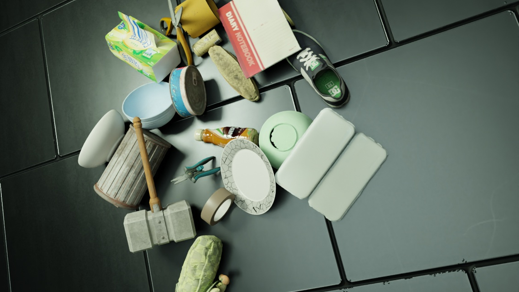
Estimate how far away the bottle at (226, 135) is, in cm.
106.3
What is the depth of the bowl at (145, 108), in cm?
112.8
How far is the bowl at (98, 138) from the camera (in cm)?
114.0
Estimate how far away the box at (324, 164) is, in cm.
93.8
